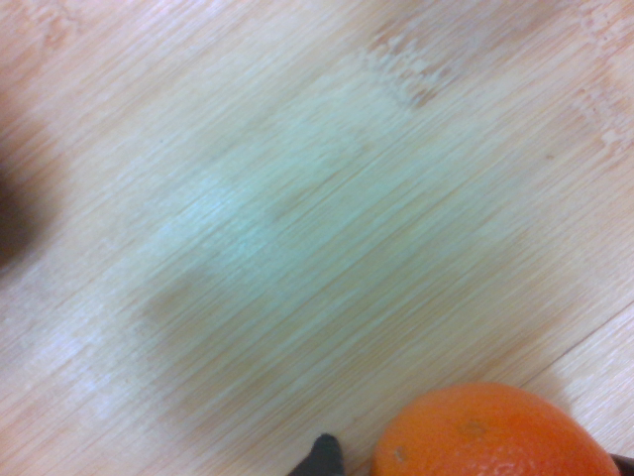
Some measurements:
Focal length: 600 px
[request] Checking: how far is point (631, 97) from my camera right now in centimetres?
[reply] 14.3 centimeters
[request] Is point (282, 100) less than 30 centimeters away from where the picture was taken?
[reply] Yes
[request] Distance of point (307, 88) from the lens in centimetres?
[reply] 13.8 centimeters
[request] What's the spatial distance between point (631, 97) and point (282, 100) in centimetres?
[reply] 8.2 centimeters
